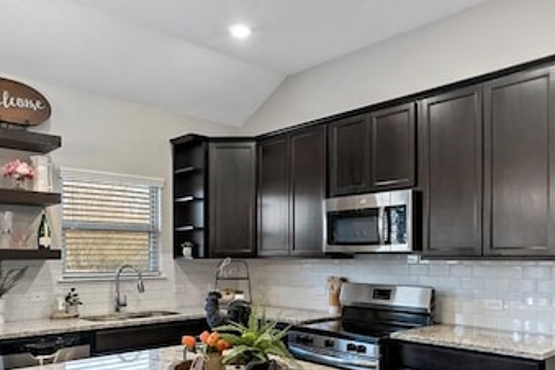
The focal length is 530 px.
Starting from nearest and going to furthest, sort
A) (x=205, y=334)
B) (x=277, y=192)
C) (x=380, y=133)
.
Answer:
(x=205, y=334) < (x=380, y=133) < (x=277, y=192)

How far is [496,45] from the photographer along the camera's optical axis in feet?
11.9

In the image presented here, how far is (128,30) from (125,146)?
1.04m

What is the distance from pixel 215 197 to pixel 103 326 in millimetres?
1560

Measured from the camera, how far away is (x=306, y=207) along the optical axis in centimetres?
426

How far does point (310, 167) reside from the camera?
168 inches

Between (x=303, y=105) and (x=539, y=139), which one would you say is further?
(x=303, y=105)

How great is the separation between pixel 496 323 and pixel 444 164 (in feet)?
3.51

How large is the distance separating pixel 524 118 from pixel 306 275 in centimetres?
233

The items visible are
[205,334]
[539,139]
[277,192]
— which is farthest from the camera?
[277,192]

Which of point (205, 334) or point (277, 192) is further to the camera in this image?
point (277, 192)

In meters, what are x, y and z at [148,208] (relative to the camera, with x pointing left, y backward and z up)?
(1.17, -4.79, -0.22)

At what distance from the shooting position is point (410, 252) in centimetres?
345

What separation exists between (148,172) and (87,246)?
84 cm

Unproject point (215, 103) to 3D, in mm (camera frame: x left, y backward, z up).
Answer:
(586, -5076, 741)

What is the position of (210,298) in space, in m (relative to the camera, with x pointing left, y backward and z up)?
(0.30, -2.36, -0.52)

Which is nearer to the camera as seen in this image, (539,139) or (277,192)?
(539,139)

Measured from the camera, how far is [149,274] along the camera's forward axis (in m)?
4.69

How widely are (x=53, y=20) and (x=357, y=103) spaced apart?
2.33m

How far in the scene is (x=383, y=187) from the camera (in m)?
3.69

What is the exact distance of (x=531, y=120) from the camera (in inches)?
118

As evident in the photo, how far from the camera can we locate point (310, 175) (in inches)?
168

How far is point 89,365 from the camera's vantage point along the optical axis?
2.31 meters
